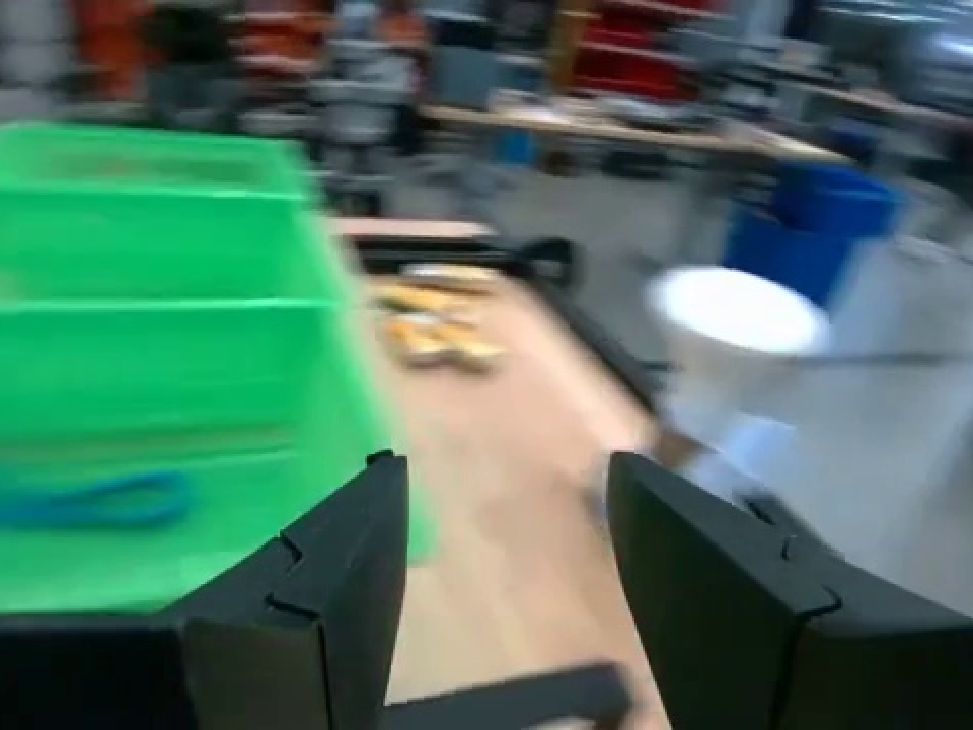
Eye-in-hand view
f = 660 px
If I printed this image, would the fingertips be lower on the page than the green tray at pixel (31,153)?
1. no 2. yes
2
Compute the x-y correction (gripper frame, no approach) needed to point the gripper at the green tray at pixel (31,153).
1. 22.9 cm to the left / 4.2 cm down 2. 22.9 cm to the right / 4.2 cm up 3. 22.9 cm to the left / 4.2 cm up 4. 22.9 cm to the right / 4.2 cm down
3
